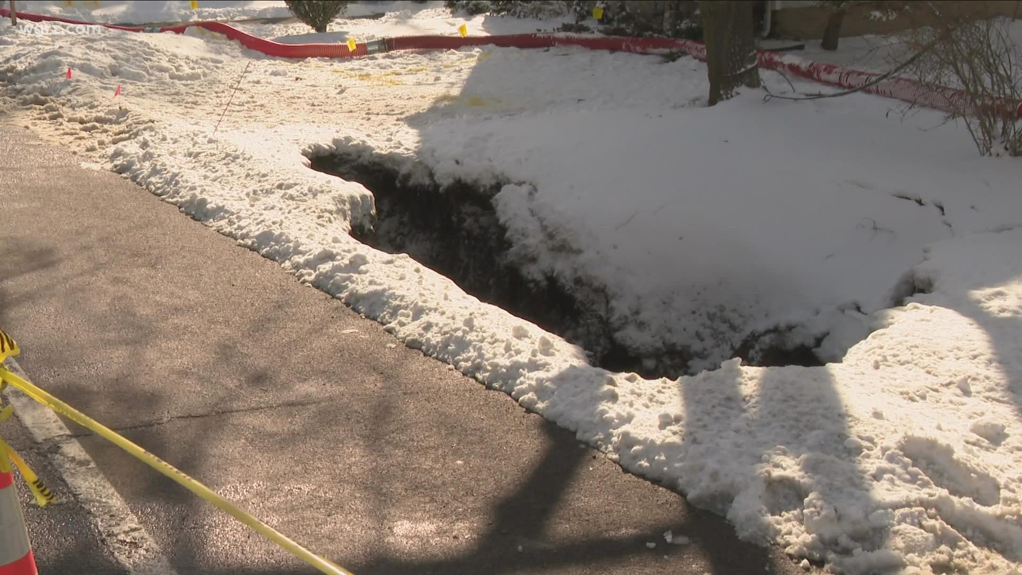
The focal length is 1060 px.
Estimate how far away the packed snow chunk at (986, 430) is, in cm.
424.6
